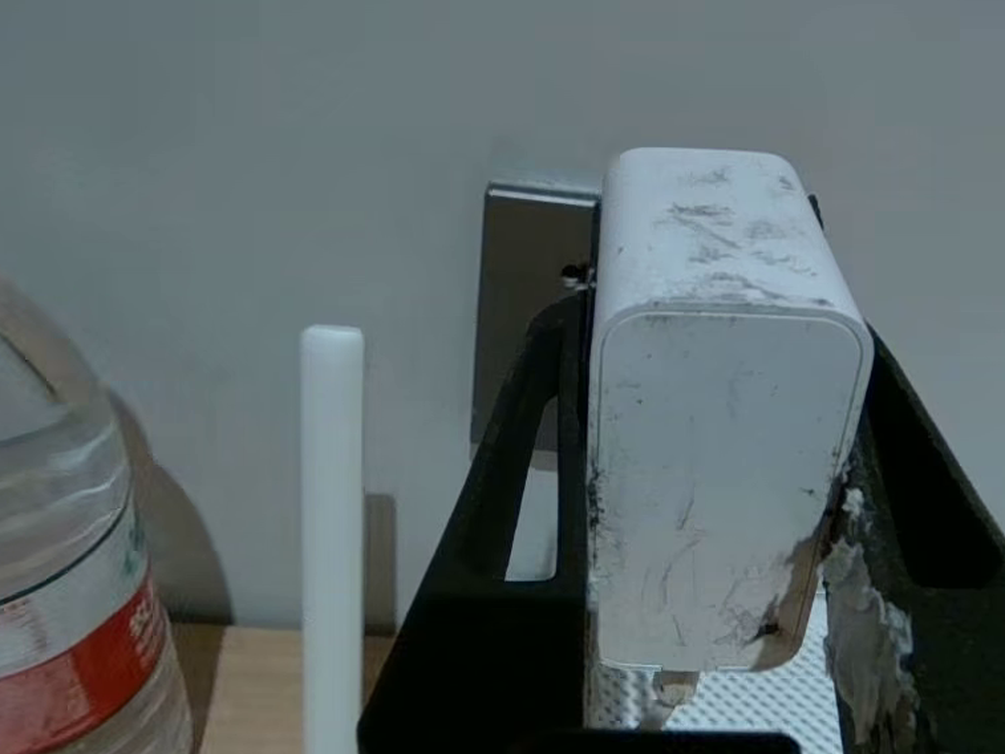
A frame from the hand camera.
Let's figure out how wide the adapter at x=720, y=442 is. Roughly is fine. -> 3 centimeters
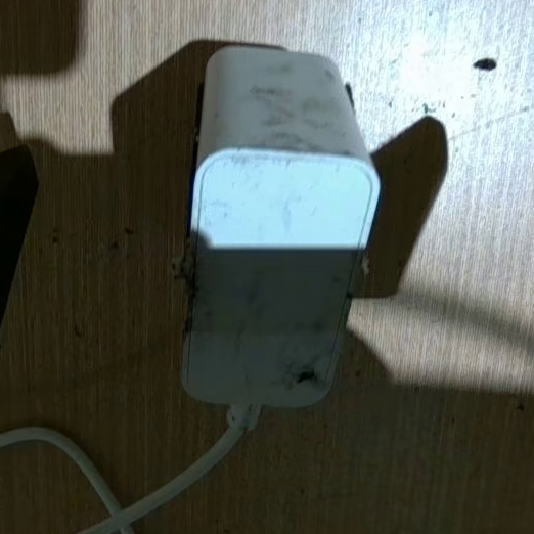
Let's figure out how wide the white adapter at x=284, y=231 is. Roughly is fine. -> 3 centimeters
